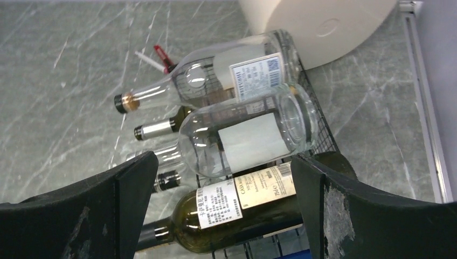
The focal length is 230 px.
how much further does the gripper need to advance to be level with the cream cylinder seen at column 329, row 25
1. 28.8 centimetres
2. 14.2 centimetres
1. 28.8 centimetres
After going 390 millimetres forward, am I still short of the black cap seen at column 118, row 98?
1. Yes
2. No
2. No
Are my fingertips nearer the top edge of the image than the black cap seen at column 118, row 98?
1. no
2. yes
1. no
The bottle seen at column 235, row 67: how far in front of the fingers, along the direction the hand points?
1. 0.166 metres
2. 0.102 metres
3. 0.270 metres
1. 0.166 metres
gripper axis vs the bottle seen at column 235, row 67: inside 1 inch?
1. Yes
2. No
2. No
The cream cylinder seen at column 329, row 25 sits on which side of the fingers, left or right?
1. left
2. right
2. right
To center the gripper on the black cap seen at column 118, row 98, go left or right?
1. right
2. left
2. left
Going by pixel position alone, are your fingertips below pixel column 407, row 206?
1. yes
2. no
2. no
